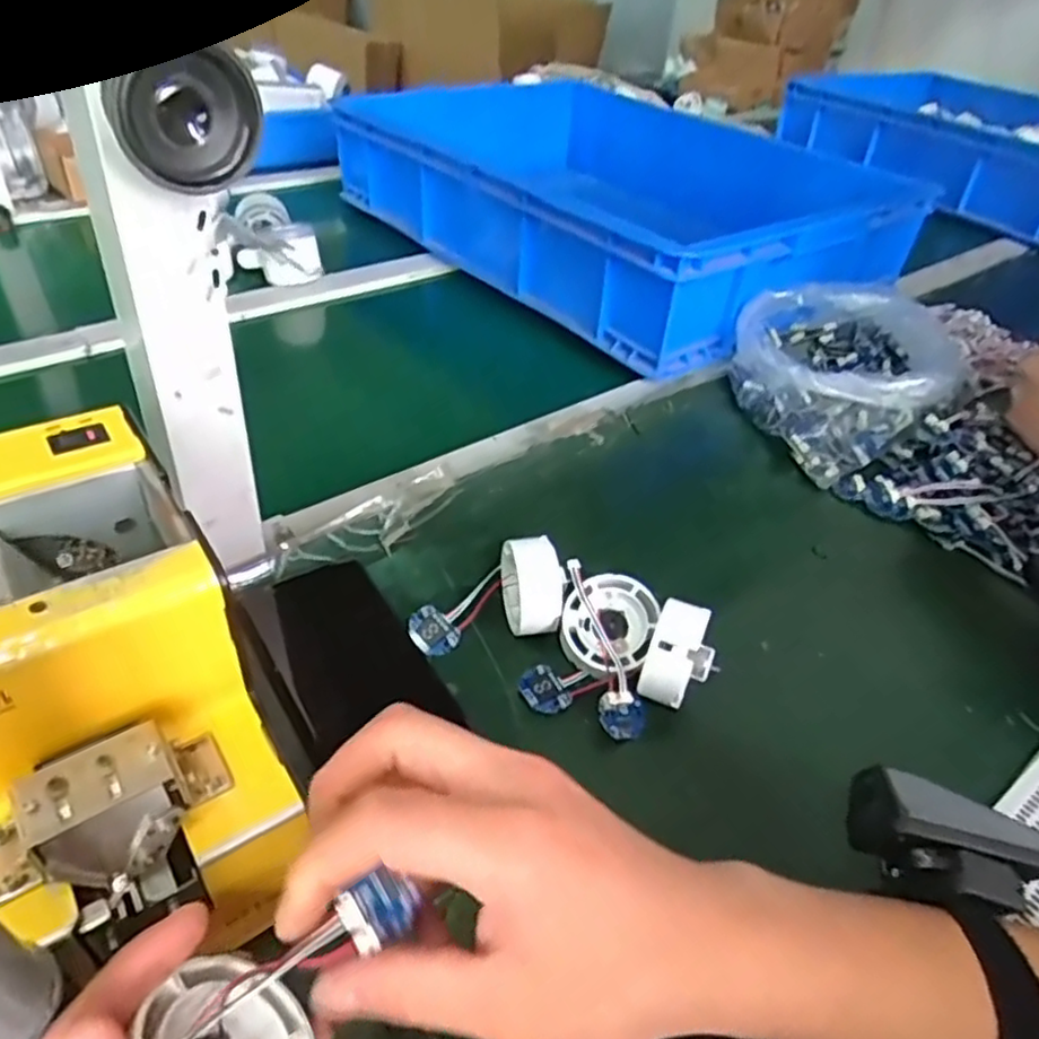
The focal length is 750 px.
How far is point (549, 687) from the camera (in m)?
0.409
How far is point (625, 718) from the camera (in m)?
0.393
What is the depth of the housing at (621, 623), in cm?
41.8
